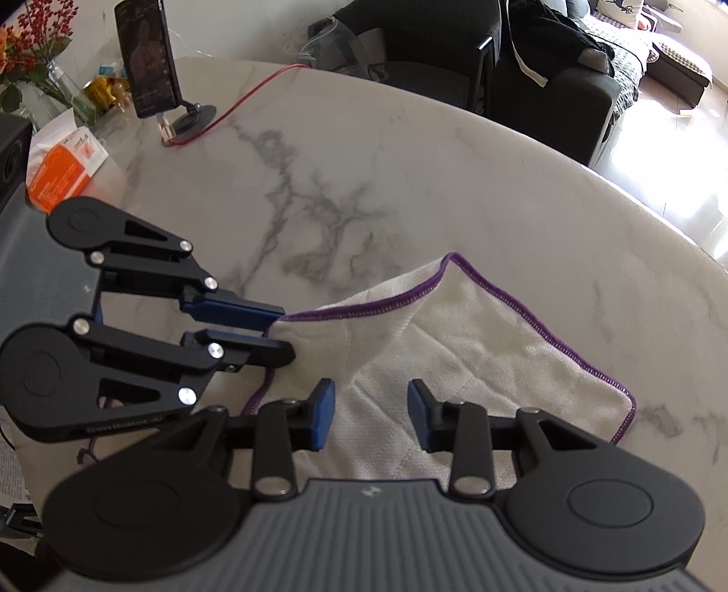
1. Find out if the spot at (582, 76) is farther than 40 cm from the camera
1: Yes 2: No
1
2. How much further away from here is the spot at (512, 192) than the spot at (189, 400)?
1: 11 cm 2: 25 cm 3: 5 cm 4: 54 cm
1
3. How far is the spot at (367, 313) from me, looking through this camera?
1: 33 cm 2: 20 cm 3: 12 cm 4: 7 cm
2
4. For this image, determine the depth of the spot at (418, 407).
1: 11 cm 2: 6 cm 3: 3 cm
1
